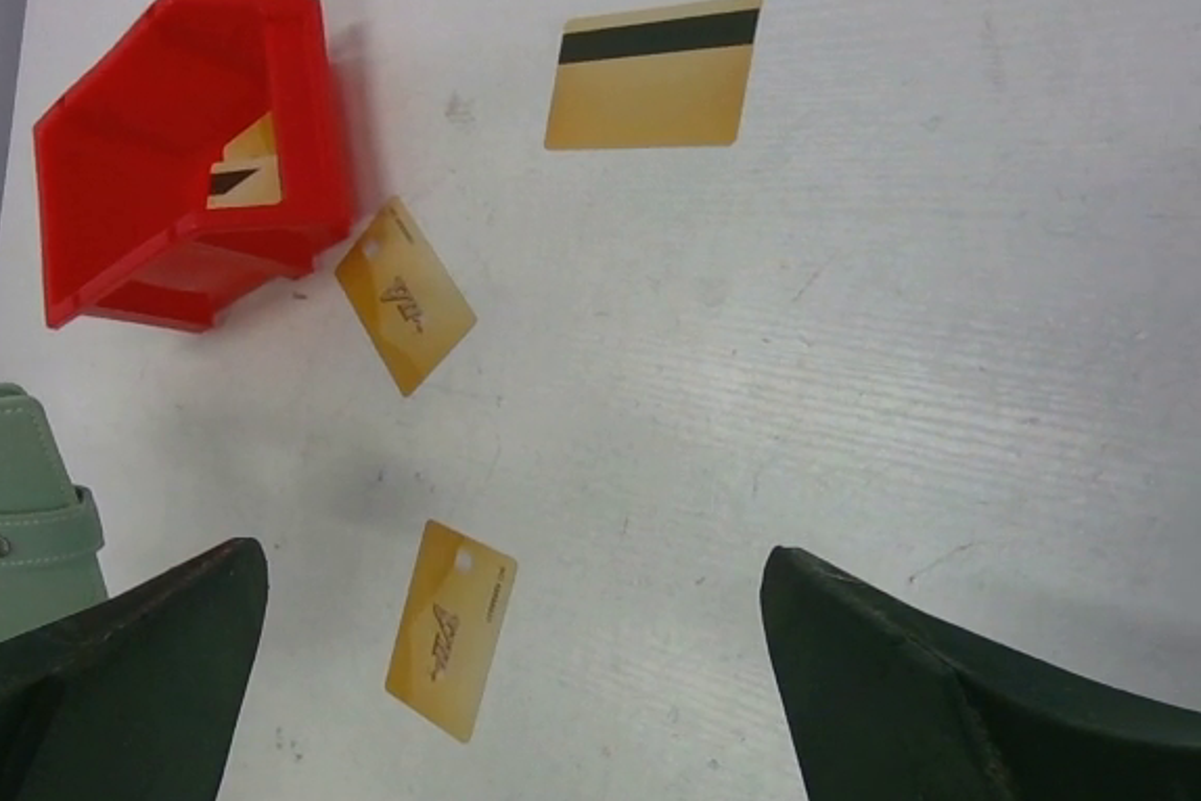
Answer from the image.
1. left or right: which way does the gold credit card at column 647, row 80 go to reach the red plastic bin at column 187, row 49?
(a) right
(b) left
b
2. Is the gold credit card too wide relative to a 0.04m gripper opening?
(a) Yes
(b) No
a
